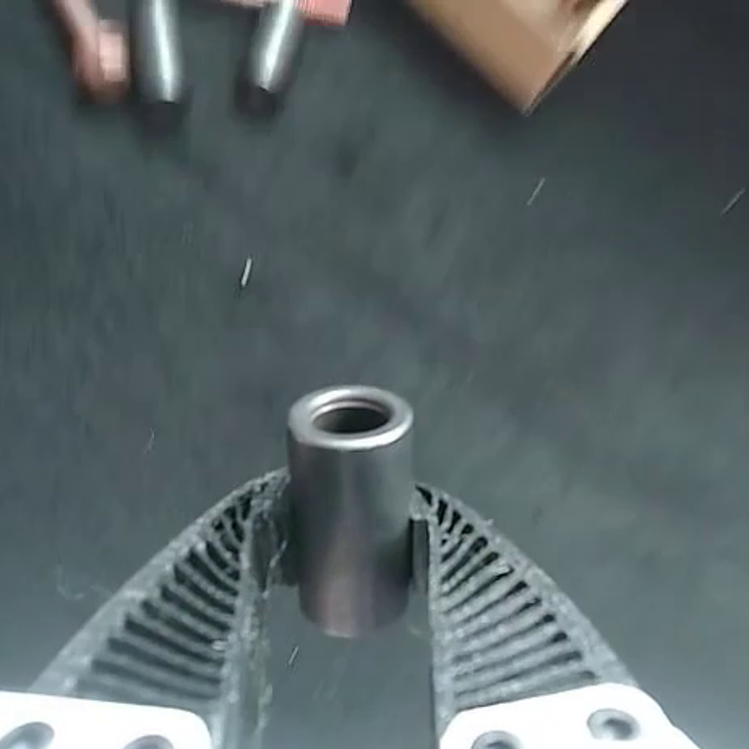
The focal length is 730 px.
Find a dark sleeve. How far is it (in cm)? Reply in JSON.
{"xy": [347, 553], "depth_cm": 11.9}
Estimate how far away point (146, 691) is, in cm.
8.6
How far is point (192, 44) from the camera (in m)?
0.305
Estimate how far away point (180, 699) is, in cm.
8.5
